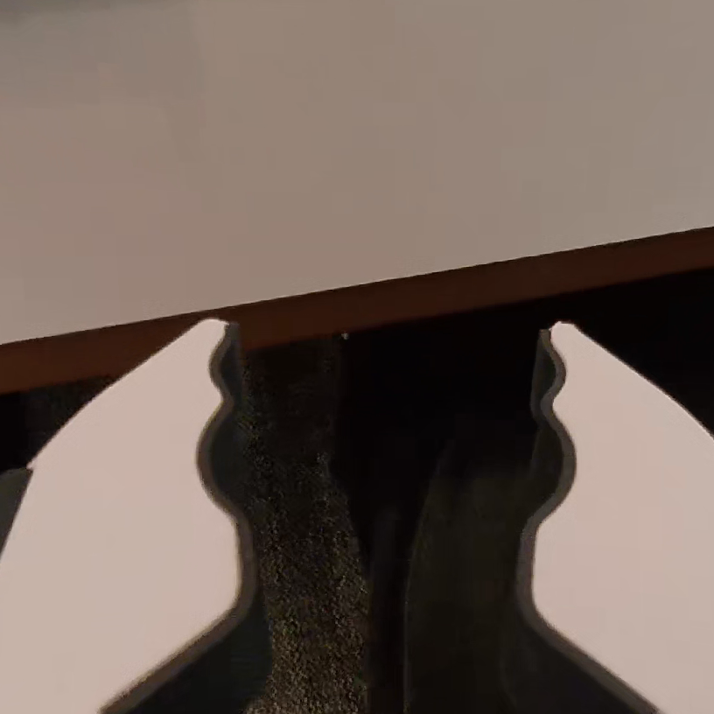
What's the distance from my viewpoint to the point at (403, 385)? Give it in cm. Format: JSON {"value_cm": 33.3}
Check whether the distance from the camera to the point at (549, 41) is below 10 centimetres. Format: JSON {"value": false}
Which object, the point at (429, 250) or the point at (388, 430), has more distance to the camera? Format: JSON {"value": "point at (388, 430)"}
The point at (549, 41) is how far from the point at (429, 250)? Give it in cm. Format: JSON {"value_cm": 8.6}
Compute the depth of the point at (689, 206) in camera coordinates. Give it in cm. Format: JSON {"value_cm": 20.5}
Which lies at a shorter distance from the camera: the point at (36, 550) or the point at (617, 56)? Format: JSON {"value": "point at (36, 550)"}
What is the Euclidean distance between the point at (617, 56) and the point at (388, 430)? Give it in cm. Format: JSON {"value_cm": 17.9}
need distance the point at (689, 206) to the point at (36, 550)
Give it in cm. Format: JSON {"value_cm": 19.5}
